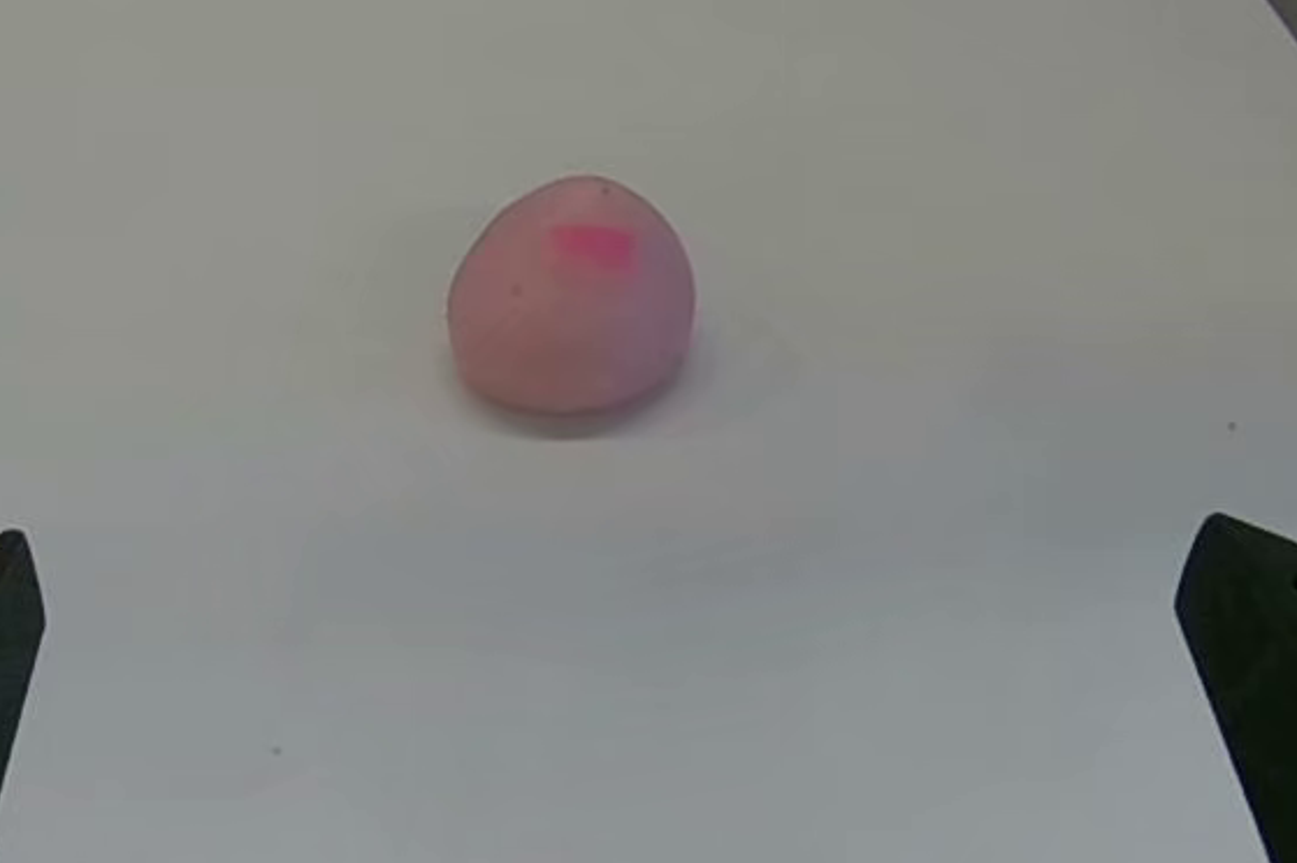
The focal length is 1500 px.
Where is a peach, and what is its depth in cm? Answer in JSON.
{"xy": [571, 300], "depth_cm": 35.9}
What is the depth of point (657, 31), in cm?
53.0
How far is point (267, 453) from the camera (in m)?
0.381
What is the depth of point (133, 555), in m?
0.358
